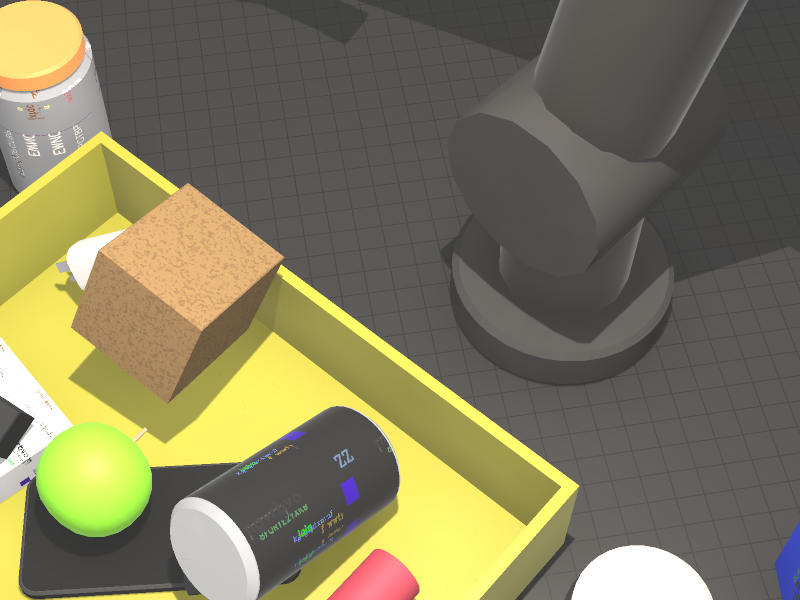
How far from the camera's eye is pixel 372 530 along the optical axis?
0.82 meters

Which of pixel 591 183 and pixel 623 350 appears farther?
pixel 623 350

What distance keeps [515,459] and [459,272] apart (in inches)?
6.11

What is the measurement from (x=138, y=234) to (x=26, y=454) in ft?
0.49

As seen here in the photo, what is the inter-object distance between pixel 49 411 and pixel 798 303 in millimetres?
482

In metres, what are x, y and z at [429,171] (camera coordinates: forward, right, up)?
(0.974, 0.021, 0.090)

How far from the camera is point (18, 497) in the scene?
826 mm

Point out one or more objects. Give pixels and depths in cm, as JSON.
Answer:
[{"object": "jar", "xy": [45, 89], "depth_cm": 85.9}]

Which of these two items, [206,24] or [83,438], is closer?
[83,438]

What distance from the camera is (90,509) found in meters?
0.76

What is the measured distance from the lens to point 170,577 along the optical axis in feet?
2.59

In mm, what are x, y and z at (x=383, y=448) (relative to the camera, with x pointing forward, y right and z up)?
(781, -9, -83)

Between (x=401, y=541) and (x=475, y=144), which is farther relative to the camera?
(x=401, y=541)

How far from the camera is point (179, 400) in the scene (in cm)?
86.4

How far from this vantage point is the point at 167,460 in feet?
2.76

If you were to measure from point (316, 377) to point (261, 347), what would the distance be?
0.137ft

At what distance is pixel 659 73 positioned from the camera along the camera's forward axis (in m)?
0.67

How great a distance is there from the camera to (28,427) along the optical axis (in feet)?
2.66
